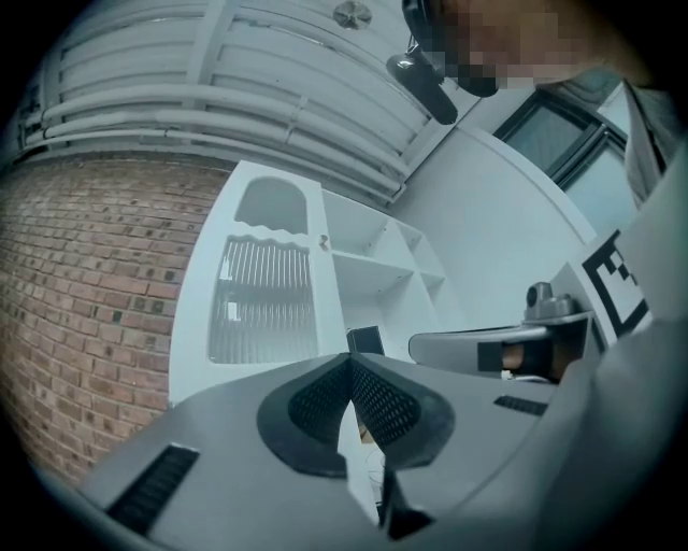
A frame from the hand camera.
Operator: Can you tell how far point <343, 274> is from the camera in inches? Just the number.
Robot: 21.4
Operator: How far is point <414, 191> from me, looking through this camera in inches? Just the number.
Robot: 53.9
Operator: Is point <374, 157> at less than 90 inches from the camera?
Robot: Yes.
